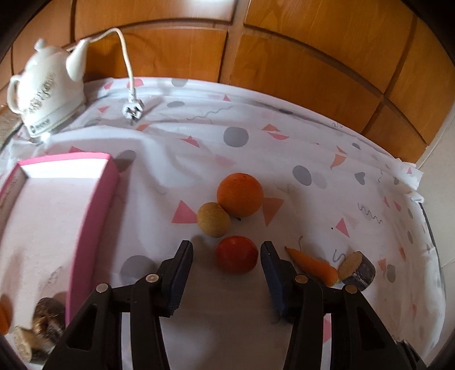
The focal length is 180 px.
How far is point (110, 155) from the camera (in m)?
0.128
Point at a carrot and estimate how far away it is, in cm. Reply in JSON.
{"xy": [321, 270], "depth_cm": 12.5}
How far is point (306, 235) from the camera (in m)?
0.161
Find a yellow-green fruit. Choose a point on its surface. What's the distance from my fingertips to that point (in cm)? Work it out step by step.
Where the fingertips would meet: pixel (225, 243), depth: about 13.1 cm
Yellow-green fruit: pixel (213, 221), depth: about 12.9 cm
Ahead = object depth - fingertip depth = 12.9 - 13.1 = -0.2 cm
Right of the fingertips: about -0.8 cm
Down from the fingertips: about -1.8 cm
Total distance = sqrt(ahead^2 + right^2 + down^2) = sqrt((-0.2)^2 + (-0.8)^2 + (-1.8)^2) = 2.0 cm
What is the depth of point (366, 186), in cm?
23.8
